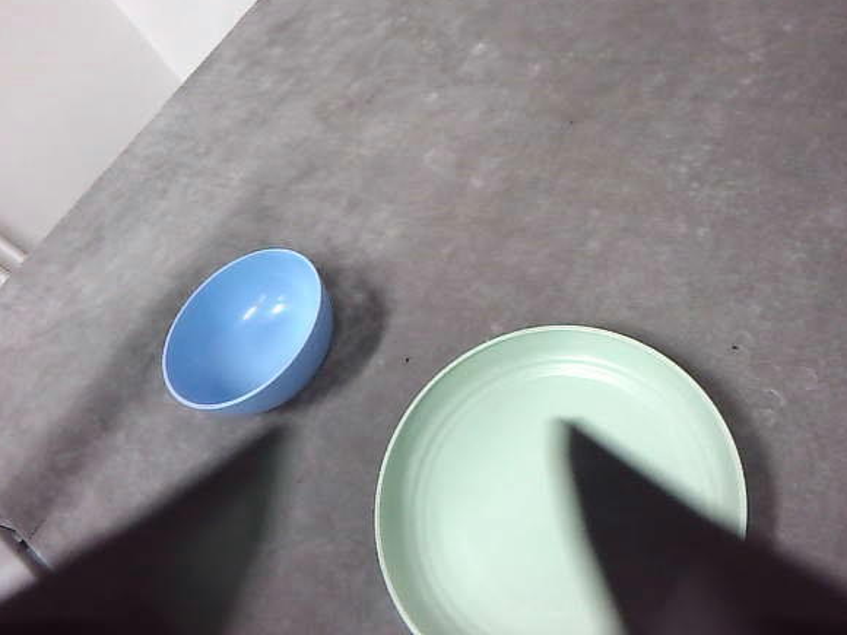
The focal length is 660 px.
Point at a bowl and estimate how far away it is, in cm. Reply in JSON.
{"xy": [246, 330], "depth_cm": 52.7}
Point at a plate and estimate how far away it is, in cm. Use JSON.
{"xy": [511, 476], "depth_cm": 38.3}
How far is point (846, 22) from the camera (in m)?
0.475
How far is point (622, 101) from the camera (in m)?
0.521
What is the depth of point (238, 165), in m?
0.693
